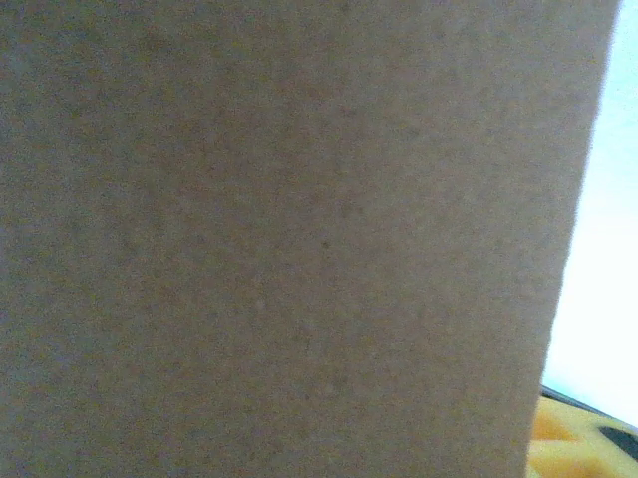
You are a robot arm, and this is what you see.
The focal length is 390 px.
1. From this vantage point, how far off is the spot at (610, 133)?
27.7 centimeters
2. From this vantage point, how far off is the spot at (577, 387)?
48.3 centimeters
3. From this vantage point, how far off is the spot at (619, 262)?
32.3 centimeters
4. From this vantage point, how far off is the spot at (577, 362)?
45.6 centimeters
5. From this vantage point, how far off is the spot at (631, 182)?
27.9 centimeters
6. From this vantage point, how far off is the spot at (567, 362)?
47.6 centimeters
